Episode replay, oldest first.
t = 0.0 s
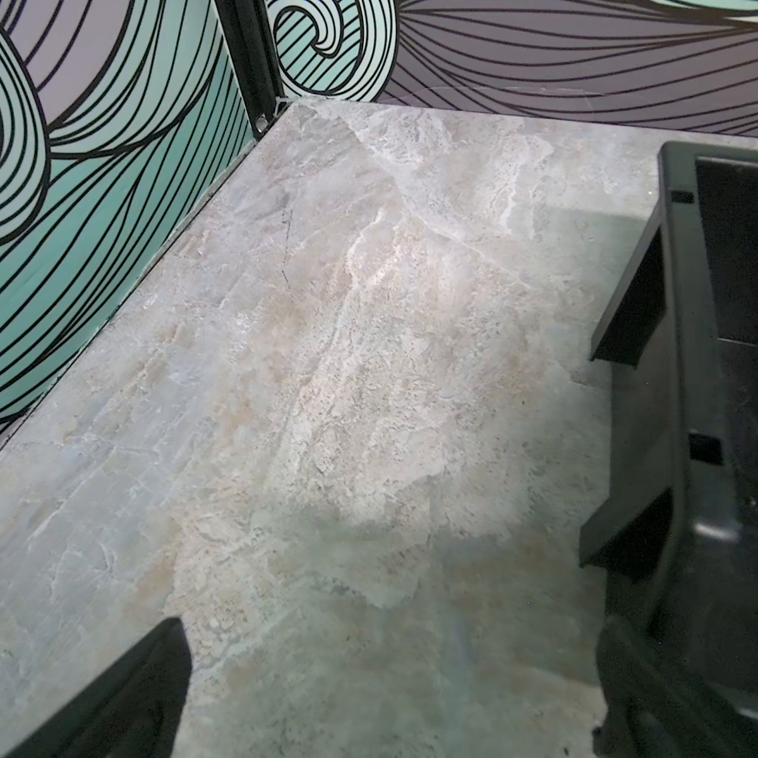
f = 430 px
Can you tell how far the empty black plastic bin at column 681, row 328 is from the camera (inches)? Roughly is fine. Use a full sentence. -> The camera is separated from the empty black plastic bin at column 681, row 328 by 4 inches.
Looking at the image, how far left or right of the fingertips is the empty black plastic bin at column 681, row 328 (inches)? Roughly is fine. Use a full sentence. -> Compared with the fingertips, the empty black plastic bin at column 681, row 328 sits off to the side by 3 inches right.
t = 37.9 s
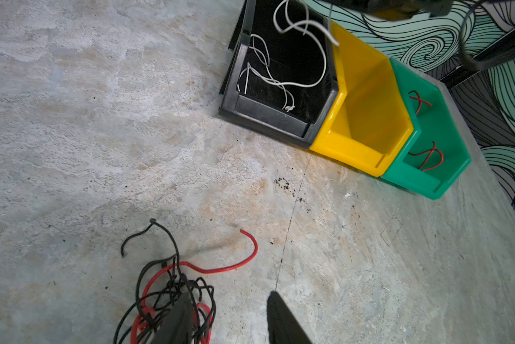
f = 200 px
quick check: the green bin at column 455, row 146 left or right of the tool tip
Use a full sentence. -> The side of the gripper that the green bin at column 455, row 146 is on is the right.
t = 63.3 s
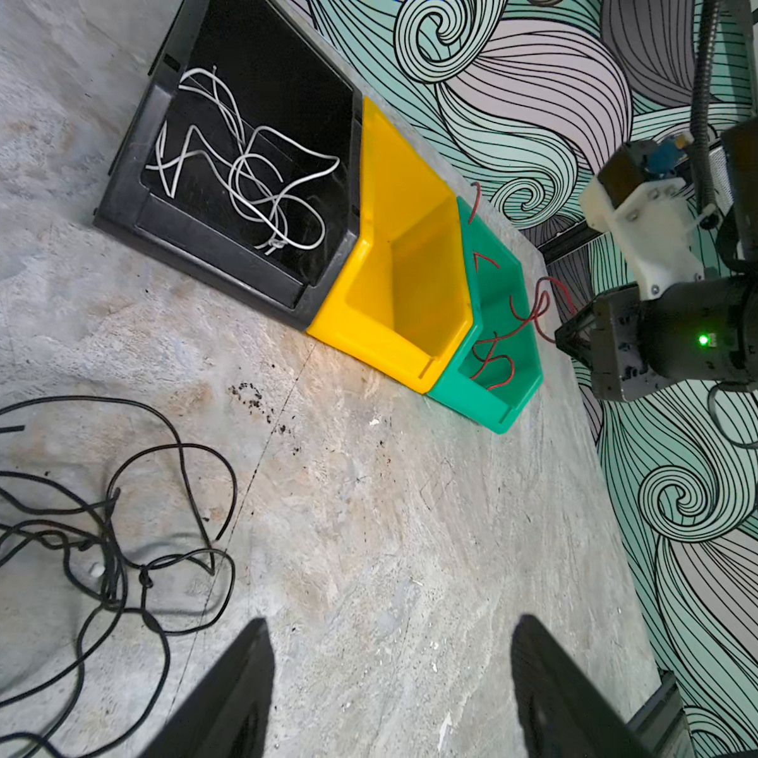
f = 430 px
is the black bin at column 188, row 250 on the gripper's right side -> nope
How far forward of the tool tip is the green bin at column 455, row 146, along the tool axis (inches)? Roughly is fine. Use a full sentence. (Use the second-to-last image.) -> Depth-wise, along the approach, the green bin at column 455, row 146 lies in front of the fingers by 9 inches.
